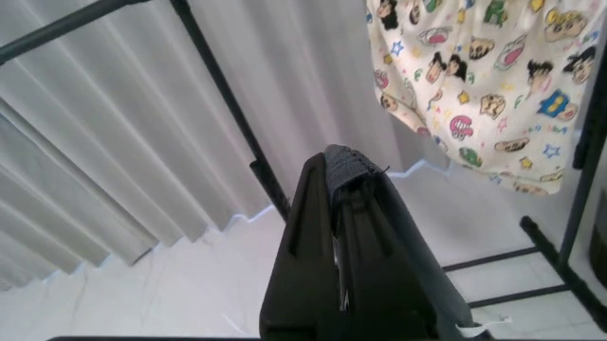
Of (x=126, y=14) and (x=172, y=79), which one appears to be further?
(x=172, y=79)

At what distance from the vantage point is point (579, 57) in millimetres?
395

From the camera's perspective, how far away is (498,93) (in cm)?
52.1

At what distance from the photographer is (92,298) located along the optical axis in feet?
5.328

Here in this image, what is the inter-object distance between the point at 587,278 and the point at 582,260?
0.199 ft

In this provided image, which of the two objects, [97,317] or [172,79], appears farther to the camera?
[97,317]

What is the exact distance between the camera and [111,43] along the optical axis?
109.7 cm

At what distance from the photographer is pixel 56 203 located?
150.7cm

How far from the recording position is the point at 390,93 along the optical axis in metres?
0.739

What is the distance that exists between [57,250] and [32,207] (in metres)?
0.327

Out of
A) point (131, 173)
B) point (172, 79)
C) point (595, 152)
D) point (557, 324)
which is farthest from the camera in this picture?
point (131, 173)

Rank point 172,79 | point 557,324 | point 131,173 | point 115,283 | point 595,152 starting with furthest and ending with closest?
point 115,283 > point 131,173 > point 172,79 > point 557,324 > point 595,152

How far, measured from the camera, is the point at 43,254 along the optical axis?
1.752 meters

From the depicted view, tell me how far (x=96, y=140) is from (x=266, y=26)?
0.853 metres

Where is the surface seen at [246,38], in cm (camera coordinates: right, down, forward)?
(-19.6, -47.8, 110.1)

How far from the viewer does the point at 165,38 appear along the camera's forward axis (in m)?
1.092

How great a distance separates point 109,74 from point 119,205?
0.707 meters

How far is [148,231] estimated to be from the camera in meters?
1.685

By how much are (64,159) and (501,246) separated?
5.979 feet

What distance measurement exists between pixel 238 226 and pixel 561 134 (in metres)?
1.419

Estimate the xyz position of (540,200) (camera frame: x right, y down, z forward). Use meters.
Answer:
(0.903, 0.108, 1.154)

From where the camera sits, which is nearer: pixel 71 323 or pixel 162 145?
pixel 162 145

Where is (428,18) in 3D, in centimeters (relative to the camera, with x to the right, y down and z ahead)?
(22.4, -27.1, 54.0)
